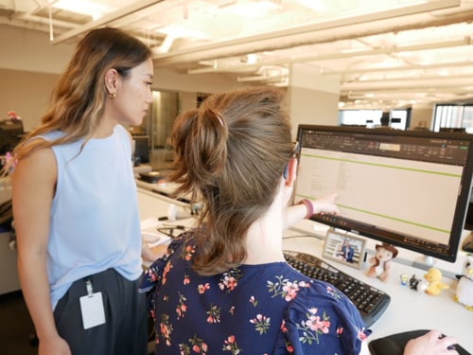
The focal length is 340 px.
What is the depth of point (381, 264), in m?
1.19
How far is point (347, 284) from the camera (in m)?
1.03
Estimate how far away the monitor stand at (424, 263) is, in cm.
131.2
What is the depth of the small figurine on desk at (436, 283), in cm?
108.7
